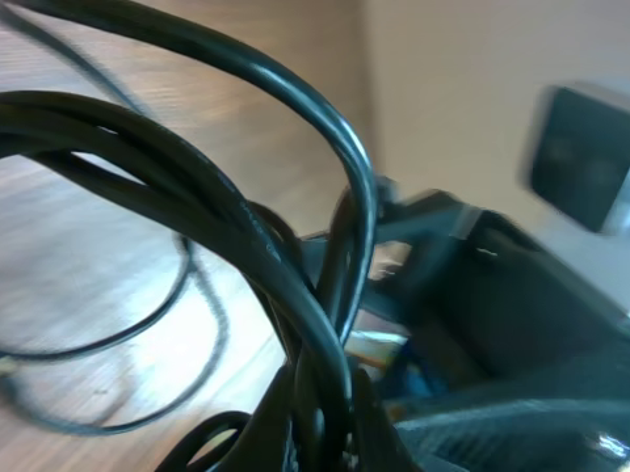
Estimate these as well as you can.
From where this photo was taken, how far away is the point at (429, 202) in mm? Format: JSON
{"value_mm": 175}
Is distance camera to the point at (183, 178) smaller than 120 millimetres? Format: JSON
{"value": true}
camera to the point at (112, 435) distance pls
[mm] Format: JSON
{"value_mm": 301}
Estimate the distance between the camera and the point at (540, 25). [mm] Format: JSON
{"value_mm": 620}
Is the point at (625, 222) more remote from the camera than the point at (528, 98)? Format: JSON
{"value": false}
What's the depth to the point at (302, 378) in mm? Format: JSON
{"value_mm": 78}
